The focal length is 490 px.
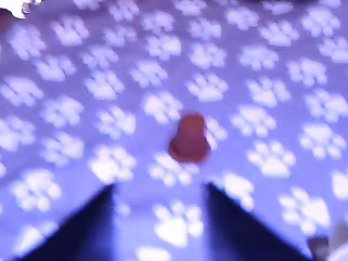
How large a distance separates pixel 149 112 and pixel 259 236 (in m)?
0.304

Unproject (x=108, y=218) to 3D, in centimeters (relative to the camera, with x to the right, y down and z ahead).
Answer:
(-1.5, 2.0, 11.1)

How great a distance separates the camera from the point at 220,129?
15.20 inches

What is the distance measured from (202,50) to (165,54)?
0.116 ft

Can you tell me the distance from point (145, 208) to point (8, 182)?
10.2cm

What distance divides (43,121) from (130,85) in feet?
0.265

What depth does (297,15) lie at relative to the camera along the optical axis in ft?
1.573

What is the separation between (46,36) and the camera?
457 mm

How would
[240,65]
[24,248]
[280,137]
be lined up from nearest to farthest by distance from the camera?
1. [24,248]
2. [280,137]
3. [240,65]

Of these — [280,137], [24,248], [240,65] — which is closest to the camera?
[24,248]

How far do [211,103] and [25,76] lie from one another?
0.543ft

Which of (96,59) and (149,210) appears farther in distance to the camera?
(96,59)

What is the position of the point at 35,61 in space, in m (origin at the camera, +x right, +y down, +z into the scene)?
(-0.128, -0.064, 0.441)

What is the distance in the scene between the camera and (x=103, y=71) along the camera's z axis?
432 mm

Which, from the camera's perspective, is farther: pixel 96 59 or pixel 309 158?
pixel 96 59

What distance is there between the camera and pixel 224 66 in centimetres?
43.6

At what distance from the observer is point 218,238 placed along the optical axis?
0.349ft

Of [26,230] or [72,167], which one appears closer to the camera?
[26,230]

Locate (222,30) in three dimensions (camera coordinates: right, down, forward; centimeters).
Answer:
(4.7, -9.7, 47.2)

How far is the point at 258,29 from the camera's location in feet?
1.549

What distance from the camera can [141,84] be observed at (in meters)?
0.422

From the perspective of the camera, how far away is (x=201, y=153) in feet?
1.168

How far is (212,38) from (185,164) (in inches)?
6.12
